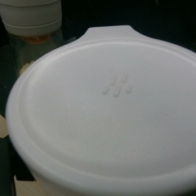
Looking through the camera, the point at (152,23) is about 2.19 metres away.
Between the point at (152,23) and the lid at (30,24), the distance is 2.33 metres.
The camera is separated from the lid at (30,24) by 0.14 metres.
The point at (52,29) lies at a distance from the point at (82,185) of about 0.14 metres.
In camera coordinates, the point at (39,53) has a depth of 0.16 metres.
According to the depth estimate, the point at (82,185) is 0.05 metres from the camera.
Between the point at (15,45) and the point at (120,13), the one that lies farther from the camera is the point at (120,13).
